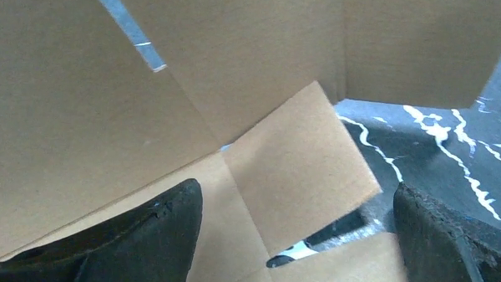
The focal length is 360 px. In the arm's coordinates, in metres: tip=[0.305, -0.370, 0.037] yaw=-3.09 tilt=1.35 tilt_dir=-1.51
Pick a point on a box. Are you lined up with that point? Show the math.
Box: pixel (290, 28)
Spot straight below the gripper: (297, 193)
Offset right in the image ~ 0.001 m
Offset up in the image ~ 0.043 m
Image right, in the arm's axes = (cos(yaw), sin(yaw)) = (cos(-3.09), sin(-3.09)) = (-0.999, -0.052)
Image up, in the arm's axes = (-sin(yaw), cos(yaw)) = (0.052, -0.999)
Move = offset right * image right + offset up * image up = 0.001 * (-0.999, -0.052) + 0.043 * (0.052, -0.999) = (0.001, -0.043) m
Target = tip + move = (0.305, -0.370) + (0.001, -0.043) = (0.306, -0.413) m
Length of the move = sqrt(0.001**2 + (-0.043)**2) = 0.043 m
Lined up (within 0.02 m)? 0.043 >= 0.02, so no
